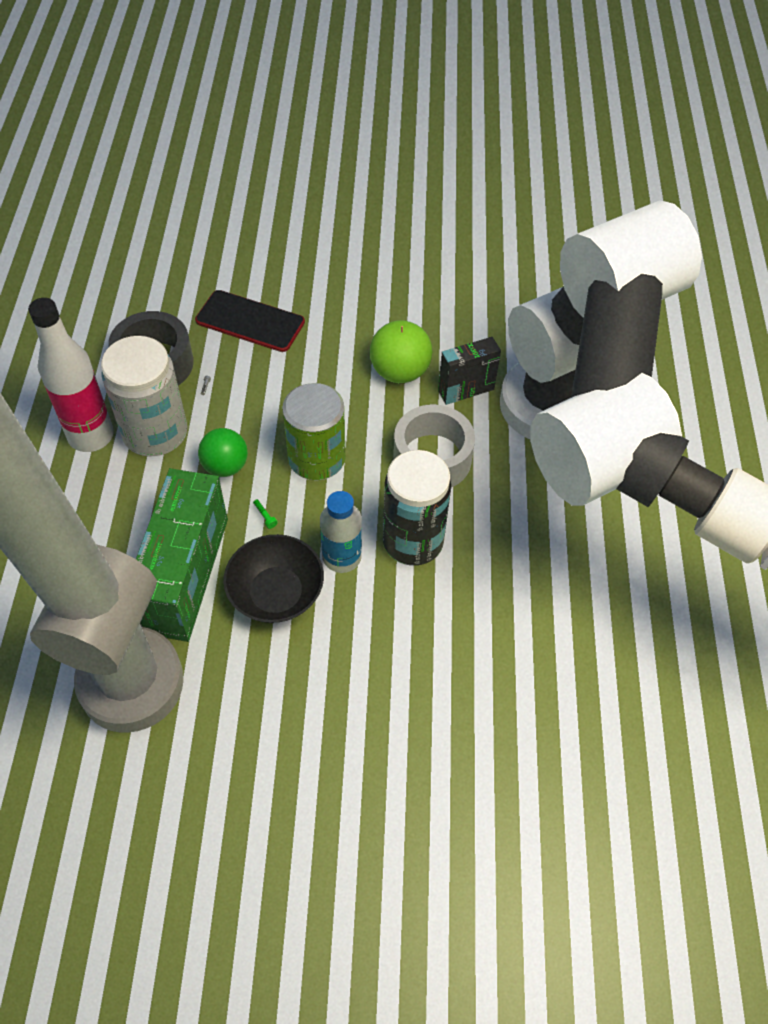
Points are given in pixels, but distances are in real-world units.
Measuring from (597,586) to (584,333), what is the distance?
33.1 cm

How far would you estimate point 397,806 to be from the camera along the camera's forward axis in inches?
40.75

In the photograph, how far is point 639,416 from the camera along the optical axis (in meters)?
0.922

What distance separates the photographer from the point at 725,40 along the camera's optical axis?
5.891ft

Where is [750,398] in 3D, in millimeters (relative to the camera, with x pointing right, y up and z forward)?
(498, 154, 1342)

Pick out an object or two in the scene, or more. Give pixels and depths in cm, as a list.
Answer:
- phone [250, 320]: 139.1 cm

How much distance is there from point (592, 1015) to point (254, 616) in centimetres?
53.2

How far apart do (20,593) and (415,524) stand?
47.3 centimetres

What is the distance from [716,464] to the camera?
128.2cm

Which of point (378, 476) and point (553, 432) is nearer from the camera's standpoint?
point (553, 432)

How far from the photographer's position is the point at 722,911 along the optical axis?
985 mm

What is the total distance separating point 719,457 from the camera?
1288 millimetres

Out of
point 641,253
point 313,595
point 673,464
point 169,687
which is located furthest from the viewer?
point 313,595

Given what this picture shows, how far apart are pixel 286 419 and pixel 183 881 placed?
0.522 m

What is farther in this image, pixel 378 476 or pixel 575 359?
pixel 378 476

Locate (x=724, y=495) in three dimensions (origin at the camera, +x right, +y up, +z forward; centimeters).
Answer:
(31.3, 1.5, 90.7)

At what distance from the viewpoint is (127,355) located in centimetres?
117.5

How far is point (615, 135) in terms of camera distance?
1.642 m
